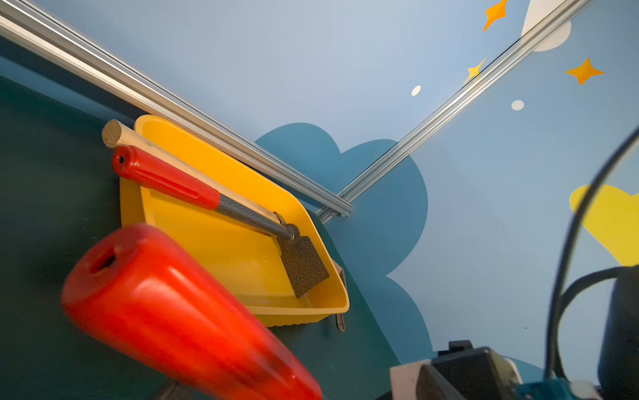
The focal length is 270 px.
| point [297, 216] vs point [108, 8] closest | point [108, 8] |
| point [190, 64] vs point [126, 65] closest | point [126, 65] |
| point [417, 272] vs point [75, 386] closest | point [75, 386] |
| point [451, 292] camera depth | 27.4 inches |
